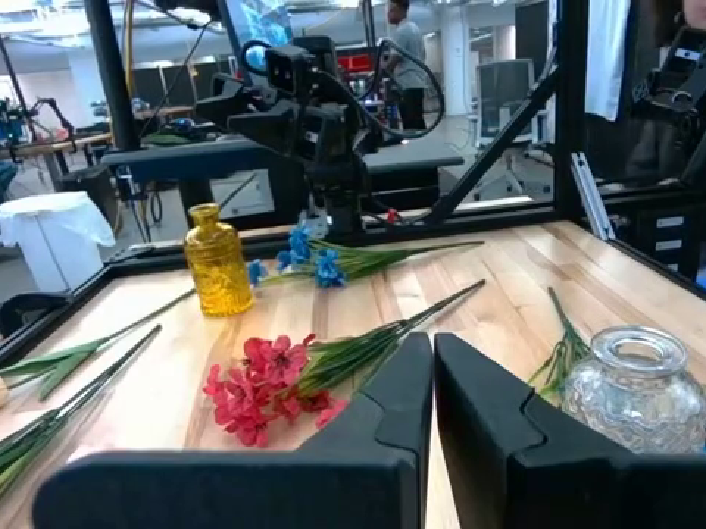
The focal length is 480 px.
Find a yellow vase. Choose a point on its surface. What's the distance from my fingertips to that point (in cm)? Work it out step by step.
Where the fingertips would meet: at (433, 352), depth ≈ 11.0 cm
Yellow vase: at (214, 243), depth ≈ 54.0 cm
Forward = object depth - fingertip depth = 54.0 - 11.0 = 43.0 cm
Right of the fingertips ≈ -21.0 cm
Down from the fingertips ≈ -4.9 cm
Distance = √(forward² + right² + down²) = √(43.0² + (-21.0)² + (-4.9)²) = 48.1 cm
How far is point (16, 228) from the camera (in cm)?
277.3
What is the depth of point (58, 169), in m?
4.14
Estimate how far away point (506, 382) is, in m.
0.08
